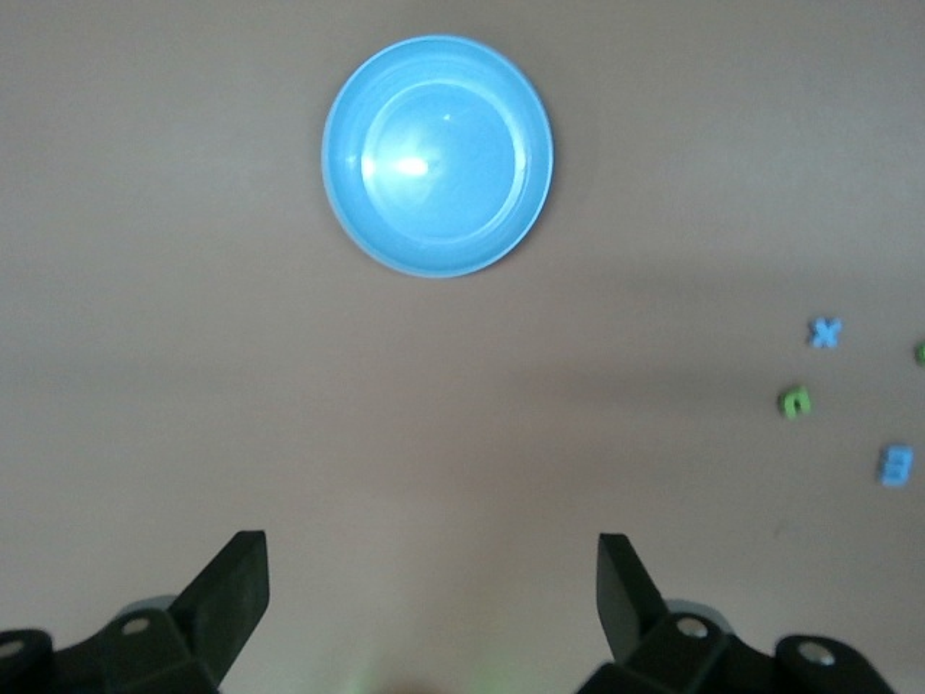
Q1. Vertically, in the tool's frame, how far is it from the tool tip's line to the blue plate at (438, 145)? Round it.
A1. Up by 22 centimeters.

Q2. Find the depth of the blue plate at (438, 145). Round it.
A2. 50 centimeters.

